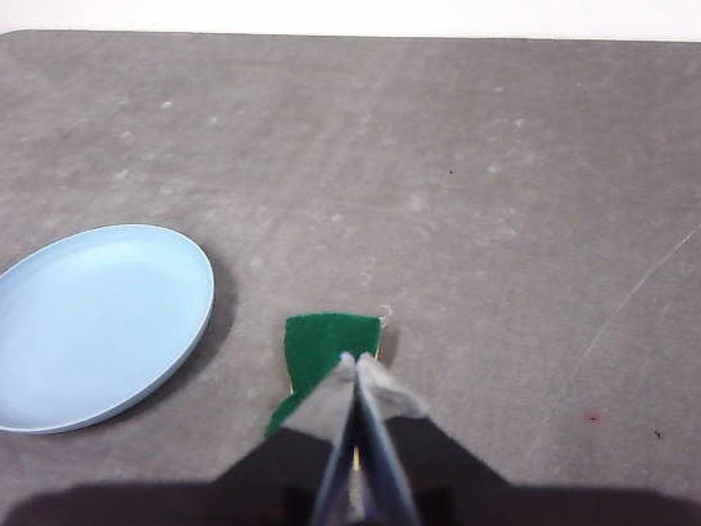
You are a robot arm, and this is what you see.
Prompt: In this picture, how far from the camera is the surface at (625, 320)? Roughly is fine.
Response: 16 in or so.

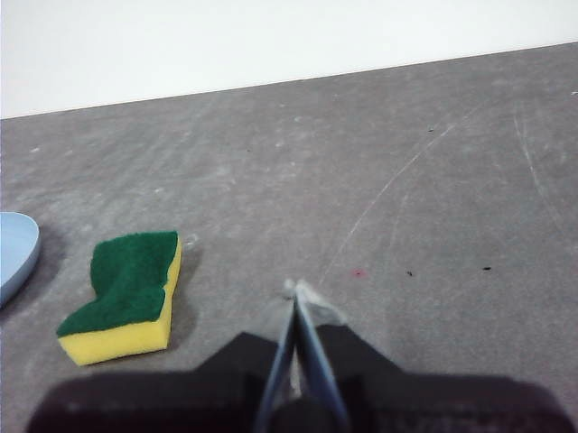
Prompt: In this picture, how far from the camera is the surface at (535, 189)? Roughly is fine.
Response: 14 in or so.

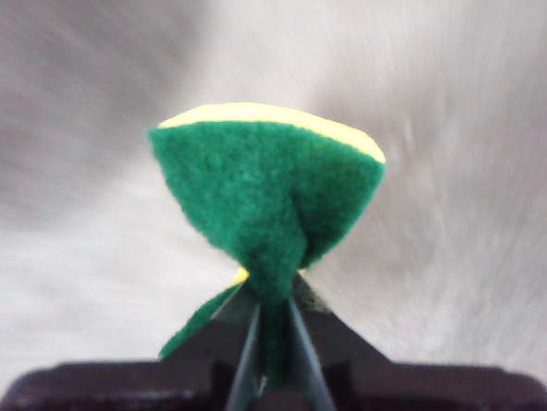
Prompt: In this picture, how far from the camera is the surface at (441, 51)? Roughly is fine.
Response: 8 in or so.

